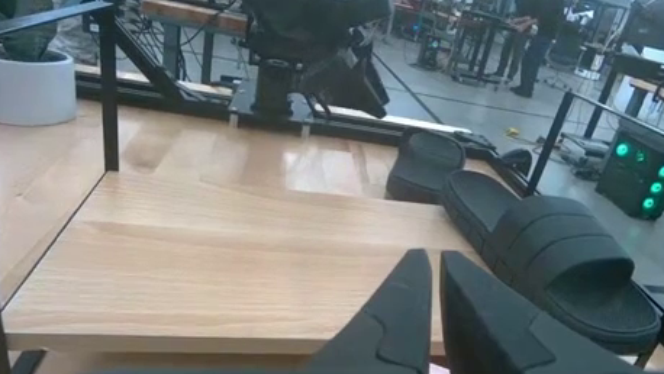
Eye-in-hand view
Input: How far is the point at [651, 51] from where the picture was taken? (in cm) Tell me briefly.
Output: The point at [651, 51] appears at a camera distance of 326 cm.
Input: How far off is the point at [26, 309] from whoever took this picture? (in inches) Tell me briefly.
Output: From where the picture was taken, the point at [26, 309] is about 10 in away.
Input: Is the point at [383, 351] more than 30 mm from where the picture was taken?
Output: Yes.
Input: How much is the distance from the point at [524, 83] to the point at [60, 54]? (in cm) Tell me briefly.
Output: The 3D distance between the point at [524, 83] and the point at [60, 54] comes to 423 cm.
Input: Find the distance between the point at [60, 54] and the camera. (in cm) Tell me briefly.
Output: The point at [60, 54] is at a depth of 62 cm.
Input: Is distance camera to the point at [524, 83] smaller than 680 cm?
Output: Yes.
